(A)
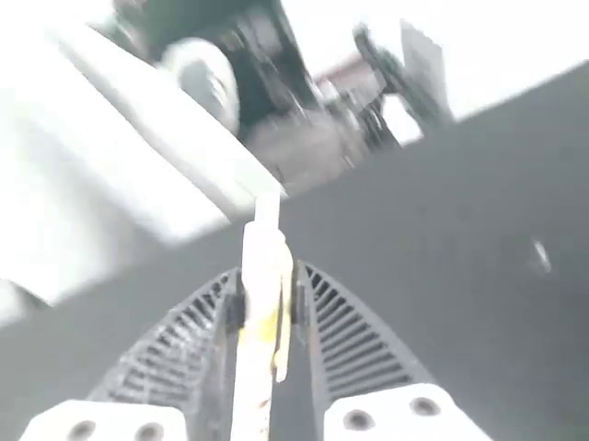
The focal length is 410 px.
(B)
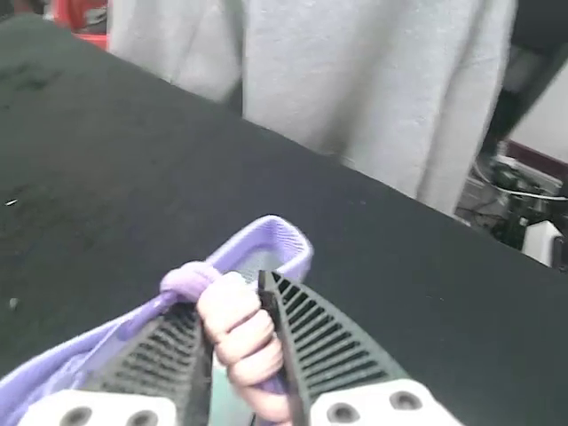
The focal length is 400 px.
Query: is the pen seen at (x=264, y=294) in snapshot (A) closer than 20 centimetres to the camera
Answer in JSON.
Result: {"answer": true}
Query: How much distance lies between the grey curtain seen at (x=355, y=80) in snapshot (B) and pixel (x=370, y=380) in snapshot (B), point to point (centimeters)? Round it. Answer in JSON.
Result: {"answer_cm": 49}
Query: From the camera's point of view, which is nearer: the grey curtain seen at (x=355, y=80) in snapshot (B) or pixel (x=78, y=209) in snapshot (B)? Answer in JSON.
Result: {"answer": "pixel (x=78, y=209) in snapshot (B)"}
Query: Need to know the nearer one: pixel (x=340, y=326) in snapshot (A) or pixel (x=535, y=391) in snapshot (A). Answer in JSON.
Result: {"answer": "pixel (x=340, y=326) in snapshot (A)"}
